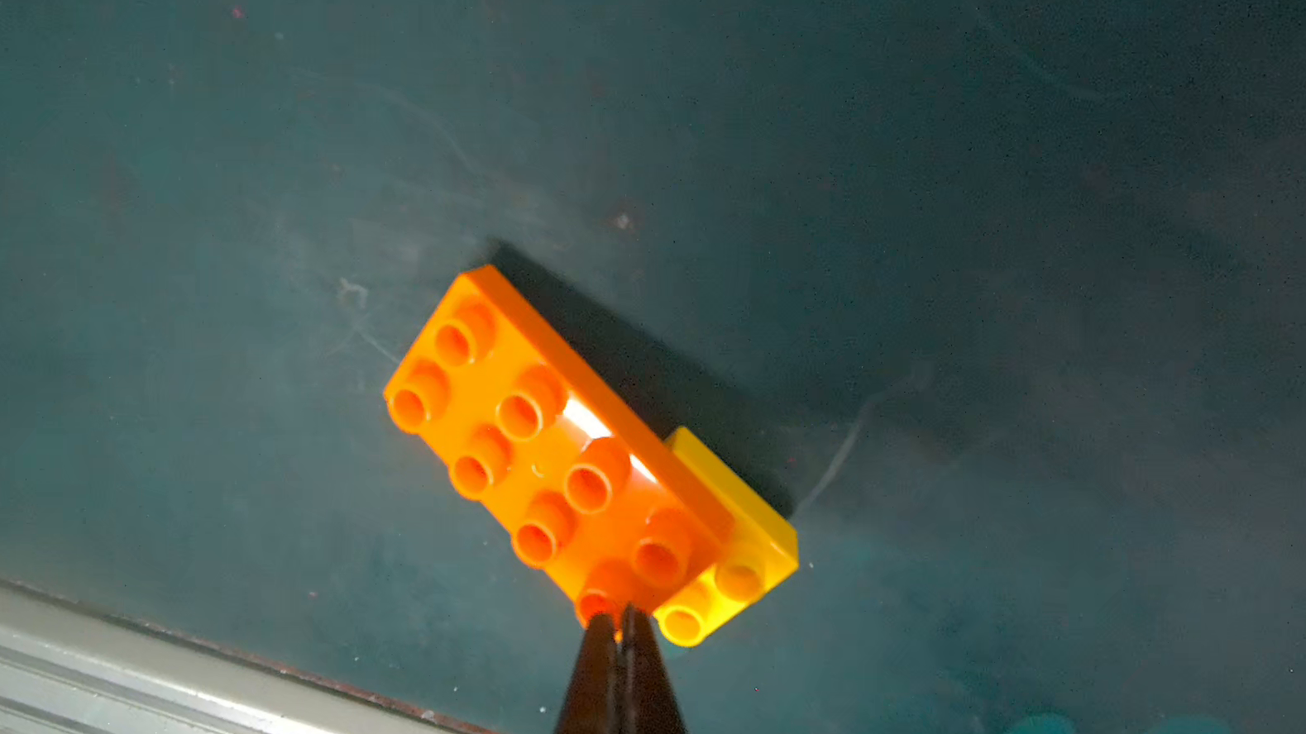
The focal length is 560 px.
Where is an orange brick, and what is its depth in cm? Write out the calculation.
Pixel: (605, 512)
Edges: (424, 328), (680, 589)
Size in pixels = sqrt((680 - 424)^2 + (589 - 328)^2) = 366 px
Real size ≈ 6.0 cm
Depth = focal length * real size / size in pixels = 560 * 6.0 / 366 = 9.2 cm
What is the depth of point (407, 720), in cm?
16.9
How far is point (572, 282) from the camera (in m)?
0.106
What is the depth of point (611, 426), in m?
0.094
